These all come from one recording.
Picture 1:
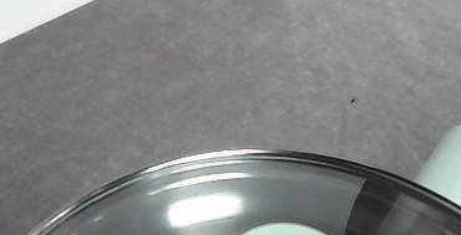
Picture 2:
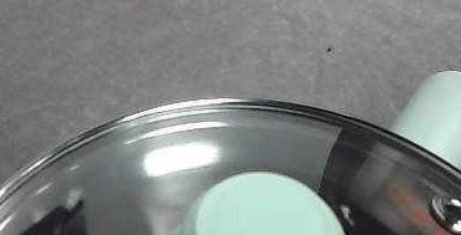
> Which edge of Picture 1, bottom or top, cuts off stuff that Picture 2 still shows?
Bottom.
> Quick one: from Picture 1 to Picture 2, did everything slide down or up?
Up.
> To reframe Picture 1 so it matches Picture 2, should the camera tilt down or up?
Down.
